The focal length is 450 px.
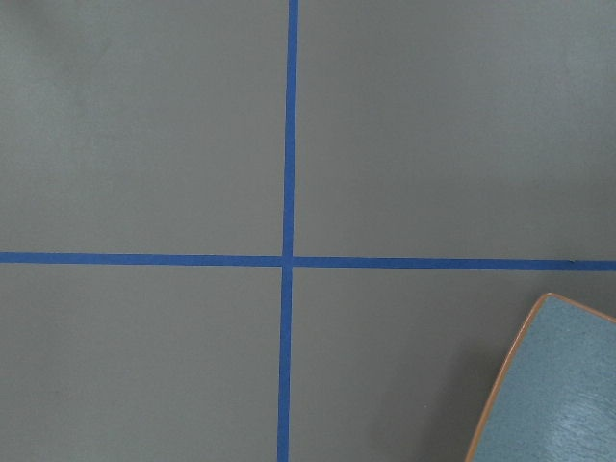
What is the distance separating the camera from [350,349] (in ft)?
1.34

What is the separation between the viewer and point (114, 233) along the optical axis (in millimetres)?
430

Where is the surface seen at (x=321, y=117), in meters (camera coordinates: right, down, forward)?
(0.014, -0.115, 0.448)

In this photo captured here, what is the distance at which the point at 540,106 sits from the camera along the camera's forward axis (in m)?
0.45

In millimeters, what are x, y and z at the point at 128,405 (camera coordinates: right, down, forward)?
(-162, 156, 403)

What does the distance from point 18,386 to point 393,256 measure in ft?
1.20

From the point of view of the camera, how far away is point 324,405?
0.40 metres

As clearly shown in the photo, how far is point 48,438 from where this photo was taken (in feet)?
1.31

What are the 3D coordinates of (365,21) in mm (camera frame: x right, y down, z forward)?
(60, -220, 466)

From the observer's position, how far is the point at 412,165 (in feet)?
1.44

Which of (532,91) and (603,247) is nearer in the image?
(603,247)

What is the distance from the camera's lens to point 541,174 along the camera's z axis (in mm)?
435

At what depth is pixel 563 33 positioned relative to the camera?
0.46 meters

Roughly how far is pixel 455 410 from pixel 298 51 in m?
0.38

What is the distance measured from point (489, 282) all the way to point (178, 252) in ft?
0.97

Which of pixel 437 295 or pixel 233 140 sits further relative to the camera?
pixel 233 140

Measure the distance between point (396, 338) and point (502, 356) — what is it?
0.320 feet

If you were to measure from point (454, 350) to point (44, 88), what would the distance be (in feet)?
1.58

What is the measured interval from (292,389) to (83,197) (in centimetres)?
27.2

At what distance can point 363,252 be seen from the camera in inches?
16.72

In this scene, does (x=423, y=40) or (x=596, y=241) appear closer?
(x=596, y=241)
